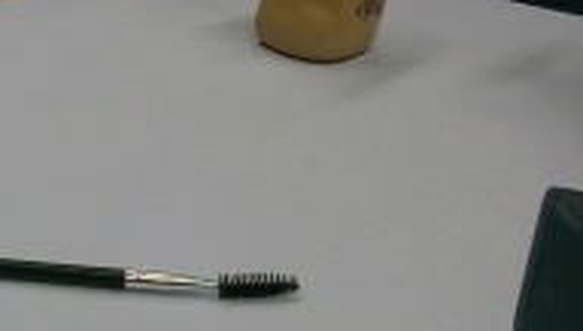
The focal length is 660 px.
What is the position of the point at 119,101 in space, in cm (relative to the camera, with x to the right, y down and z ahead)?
(-8.7, -3.3, 33.1)

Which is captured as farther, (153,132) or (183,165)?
(153,132)

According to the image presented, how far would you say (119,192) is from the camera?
9.97 inches

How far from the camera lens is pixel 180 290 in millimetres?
207

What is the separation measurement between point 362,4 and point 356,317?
251 mm

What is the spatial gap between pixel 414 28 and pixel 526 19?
11.8 cm

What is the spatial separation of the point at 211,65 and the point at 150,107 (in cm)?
7.6

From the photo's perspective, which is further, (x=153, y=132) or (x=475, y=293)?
(x=153, y=132)

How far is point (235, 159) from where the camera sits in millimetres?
294

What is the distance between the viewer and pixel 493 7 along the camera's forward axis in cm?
62.1

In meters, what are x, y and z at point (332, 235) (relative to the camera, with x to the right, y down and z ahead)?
(0.014, 0.026, 0.253)

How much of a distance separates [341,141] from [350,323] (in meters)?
0.13

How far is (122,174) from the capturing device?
267 mm

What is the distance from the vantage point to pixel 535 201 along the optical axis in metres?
0.30

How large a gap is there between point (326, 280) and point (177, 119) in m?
0.13

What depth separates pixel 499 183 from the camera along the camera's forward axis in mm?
315

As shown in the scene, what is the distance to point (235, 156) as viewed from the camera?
0.30 meters

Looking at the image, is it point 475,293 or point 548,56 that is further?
point 548,56

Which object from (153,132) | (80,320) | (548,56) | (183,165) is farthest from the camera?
(548,56)

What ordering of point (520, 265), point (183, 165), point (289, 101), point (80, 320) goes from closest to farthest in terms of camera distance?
point (80, 320)
point (520, 265)
point (183, 165)
point (289, 101)

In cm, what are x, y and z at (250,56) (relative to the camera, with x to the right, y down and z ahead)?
(-2.7, -6.7, 42.2)

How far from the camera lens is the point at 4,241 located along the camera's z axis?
0.21 meters

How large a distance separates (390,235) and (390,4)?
1.199ft
